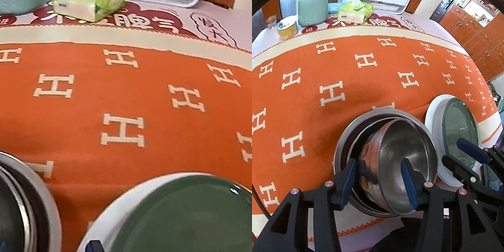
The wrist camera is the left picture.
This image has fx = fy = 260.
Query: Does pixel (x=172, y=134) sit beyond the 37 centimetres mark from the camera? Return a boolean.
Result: false
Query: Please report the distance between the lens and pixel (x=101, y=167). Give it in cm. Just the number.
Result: 24.9
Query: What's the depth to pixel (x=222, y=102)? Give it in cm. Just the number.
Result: 35.9
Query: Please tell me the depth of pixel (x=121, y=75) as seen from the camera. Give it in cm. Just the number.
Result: 35.9
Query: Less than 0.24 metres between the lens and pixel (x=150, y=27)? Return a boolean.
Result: false
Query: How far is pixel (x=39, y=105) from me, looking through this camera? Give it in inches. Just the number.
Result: 11.7
